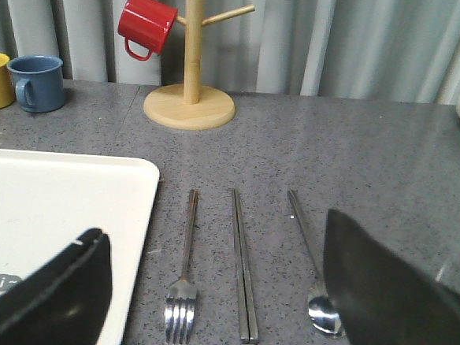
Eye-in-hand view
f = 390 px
Query: If a caption for this image read 'the spoon at <324, 317> is on the left, the fork at <180, 298> is on the right', would the caption contain an error?
Result: yes
Query: In a horizontally flipped print of this photo, which half, left or right, should you tell a friend to check for the spoon at <324, 317>?
Result: left
Query: Does the part of the white plate at <30, 202> lie within pixel columns 0 to width / 2?
Result: yes
Query: If the white plate at <30, 202> were knocked straight sideways toward the closer of the photo's left and right edges, which edge would it head for, right or left?
Result: left
